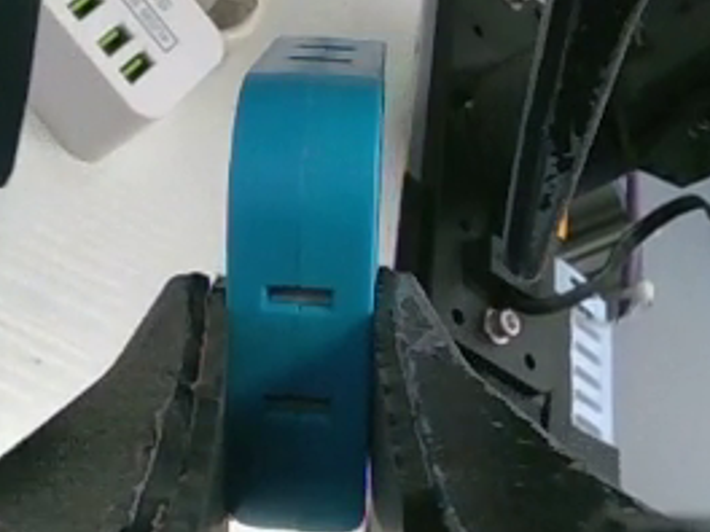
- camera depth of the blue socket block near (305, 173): 0.137 m
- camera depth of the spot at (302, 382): 0.138 m
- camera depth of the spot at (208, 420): 0.099 m
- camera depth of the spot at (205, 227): 0.372 m
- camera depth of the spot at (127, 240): 0.346 m
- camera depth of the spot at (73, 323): 0.321 m
